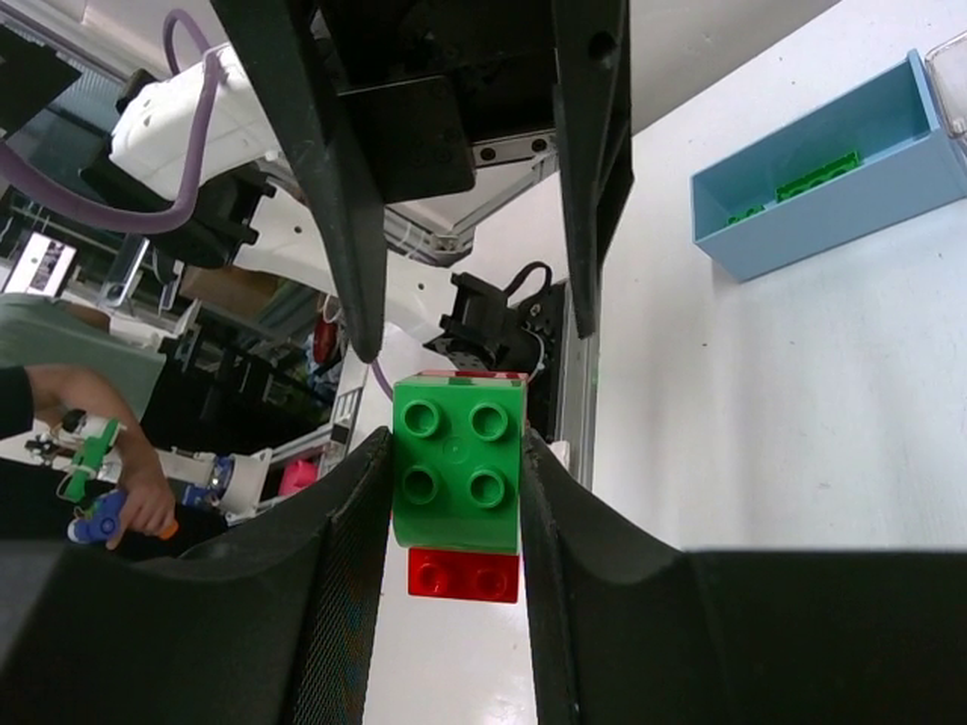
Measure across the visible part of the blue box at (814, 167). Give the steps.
Physical size ≈ 9.8 cm
Edges: (794, 121), (847, 240)
Apparent size = √((847 - 794)² + (240 - 121)²) = 130 px
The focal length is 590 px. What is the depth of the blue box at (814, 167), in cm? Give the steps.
Distance from the camera = focal length × physical size / apparent size = 590 × 9.8 / 130 = 44.5 cm
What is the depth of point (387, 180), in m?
0.231
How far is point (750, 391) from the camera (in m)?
0.464
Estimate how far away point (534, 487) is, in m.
0.103
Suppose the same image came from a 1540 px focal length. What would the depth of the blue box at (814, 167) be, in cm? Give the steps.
Distance from the camera = focal length × physical size / apparent size = 1540 × 9.8 / 130 = 116.1 cm
